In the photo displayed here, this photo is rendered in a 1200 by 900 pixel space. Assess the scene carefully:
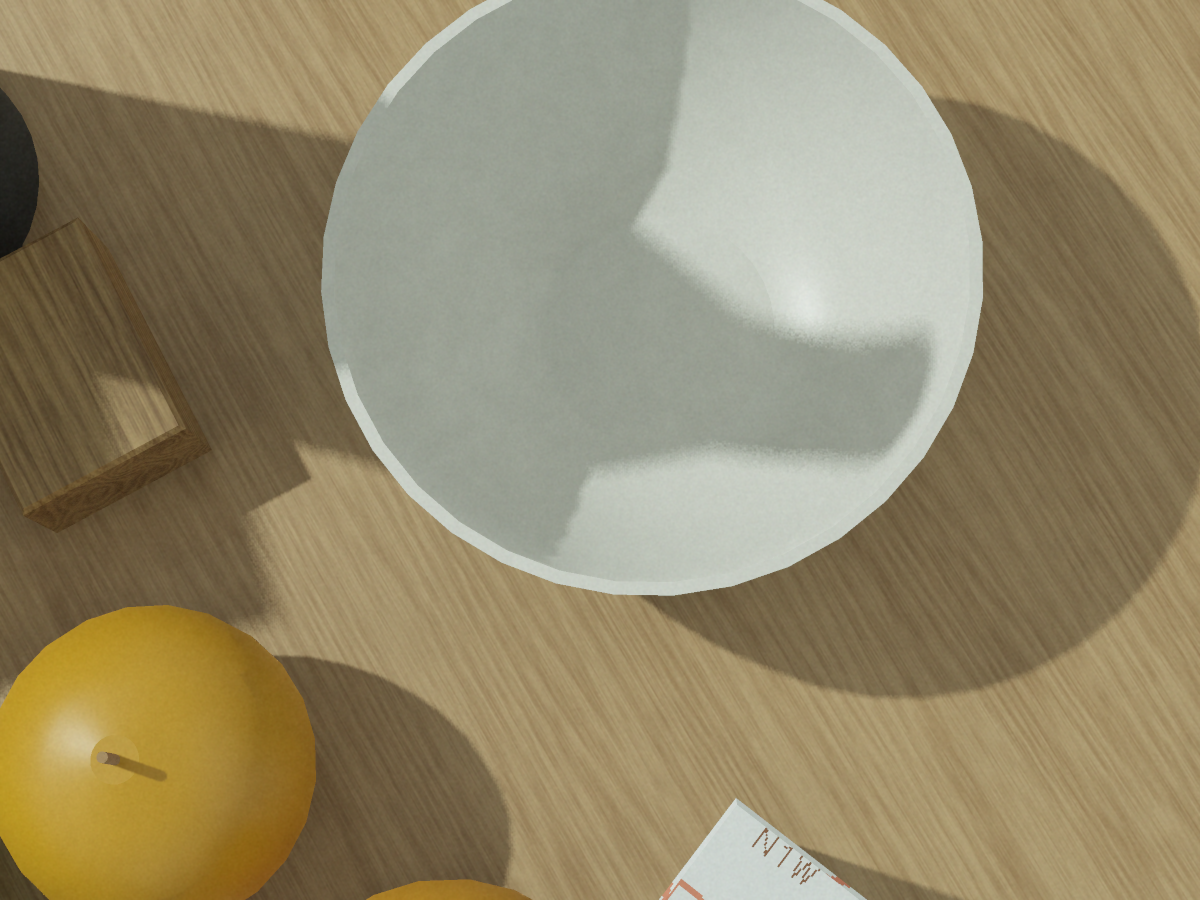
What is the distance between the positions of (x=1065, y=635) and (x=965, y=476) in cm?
4.7

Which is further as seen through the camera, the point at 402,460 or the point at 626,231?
the point at 626,231

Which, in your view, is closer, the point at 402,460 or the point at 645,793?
the point at 402,460

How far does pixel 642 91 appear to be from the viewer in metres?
0.562

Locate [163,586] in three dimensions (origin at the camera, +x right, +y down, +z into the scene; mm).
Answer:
(-111, 35, 568)

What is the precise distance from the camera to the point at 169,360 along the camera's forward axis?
57.9 centimetres

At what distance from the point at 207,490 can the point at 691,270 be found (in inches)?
5.38

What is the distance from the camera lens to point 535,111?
1.837 ft

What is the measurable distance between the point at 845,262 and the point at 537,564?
0.122 metres

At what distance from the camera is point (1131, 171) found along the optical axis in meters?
0.575

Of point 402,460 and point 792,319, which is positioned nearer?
point 402,460

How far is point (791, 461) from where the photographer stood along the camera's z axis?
552 mm

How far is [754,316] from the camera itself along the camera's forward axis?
56.9cm

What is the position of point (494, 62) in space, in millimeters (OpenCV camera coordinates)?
(-26, -94, 543)

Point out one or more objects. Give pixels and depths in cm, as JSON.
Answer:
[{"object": "block", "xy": [82, 383], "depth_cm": 54.6}]

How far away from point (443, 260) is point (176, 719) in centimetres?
13.8

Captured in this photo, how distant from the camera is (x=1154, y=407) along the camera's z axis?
56.3cm

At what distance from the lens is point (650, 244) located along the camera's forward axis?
0.574 m
